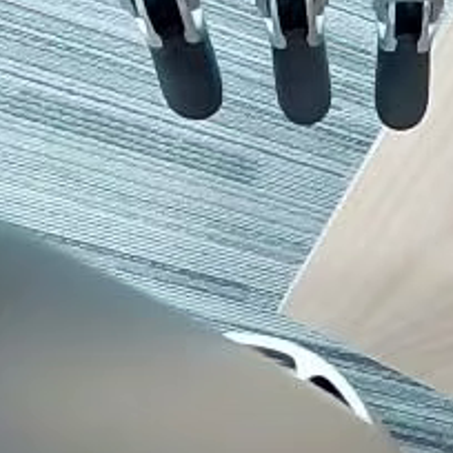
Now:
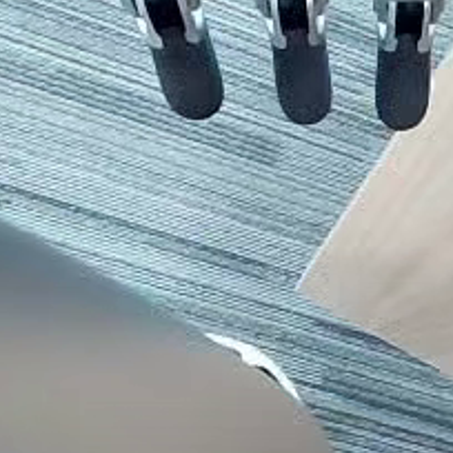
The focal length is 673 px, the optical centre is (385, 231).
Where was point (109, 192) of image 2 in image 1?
[80, 216]
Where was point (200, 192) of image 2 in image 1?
[175, 213]
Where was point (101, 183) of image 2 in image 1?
[70, 207]
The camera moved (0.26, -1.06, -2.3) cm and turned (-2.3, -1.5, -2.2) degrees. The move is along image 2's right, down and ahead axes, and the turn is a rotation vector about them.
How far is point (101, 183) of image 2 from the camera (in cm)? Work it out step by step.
Match in image 1: (70, 207)
Lens distortion: small
Corrected for the turn = (70, 207) rotated by (2.3, 1.5, 2.2) degrees = (92, 169)
Shift in y = 169 - 183 = -14 px
Pixels from centre = 169 - 231 = -62 px
Depth = (focal length * move down - pixels from centre * move ahead) / shift = (673 * (-1.06) - (-62) * (-2.3)) / (-14) = (-713.38 - 142.6) / (-14) = -855.98 / (-14) = 61.1 cm
